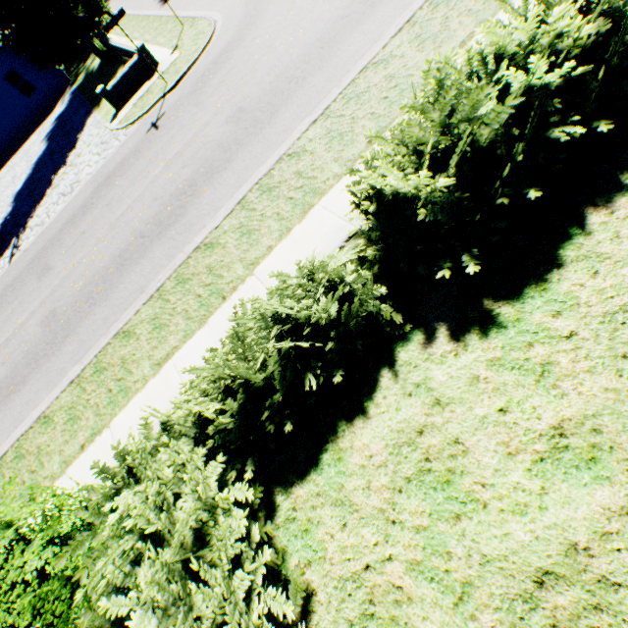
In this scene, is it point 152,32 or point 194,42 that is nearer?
point 194,42

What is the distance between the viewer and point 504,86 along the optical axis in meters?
3.81

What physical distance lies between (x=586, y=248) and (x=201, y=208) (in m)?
7.54

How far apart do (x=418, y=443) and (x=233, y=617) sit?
96.1 inches

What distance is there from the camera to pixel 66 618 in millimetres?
3342

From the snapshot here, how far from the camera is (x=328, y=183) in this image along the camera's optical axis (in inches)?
233

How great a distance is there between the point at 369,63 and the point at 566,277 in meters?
6.23

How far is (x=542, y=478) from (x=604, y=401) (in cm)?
96

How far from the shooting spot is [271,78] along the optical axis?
8.91 m

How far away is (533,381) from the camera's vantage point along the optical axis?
11.0 ft

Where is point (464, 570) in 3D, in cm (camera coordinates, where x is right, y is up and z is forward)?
(144, -246, 301)

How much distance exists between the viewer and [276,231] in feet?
19.8

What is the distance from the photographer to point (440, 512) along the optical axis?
3270 millimetres

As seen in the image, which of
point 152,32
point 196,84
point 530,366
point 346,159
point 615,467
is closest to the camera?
point 615,467

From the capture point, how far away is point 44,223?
12867mm

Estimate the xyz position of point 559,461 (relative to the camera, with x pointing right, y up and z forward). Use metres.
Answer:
(2.35, -1.41, 3.01)

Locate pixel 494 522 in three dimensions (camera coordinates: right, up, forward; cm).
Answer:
(175, -202, 305)

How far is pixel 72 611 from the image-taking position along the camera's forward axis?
3.59 meters

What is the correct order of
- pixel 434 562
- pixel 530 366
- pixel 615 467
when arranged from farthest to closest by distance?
pixel 530 366 > pixel 434 562 > pixel 615 467

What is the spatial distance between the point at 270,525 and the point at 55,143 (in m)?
23.4

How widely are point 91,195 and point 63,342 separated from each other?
6372mm

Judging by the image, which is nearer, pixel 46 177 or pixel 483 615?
pixel 483 615

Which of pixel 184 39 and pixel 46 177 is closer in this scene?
pixel 184 39
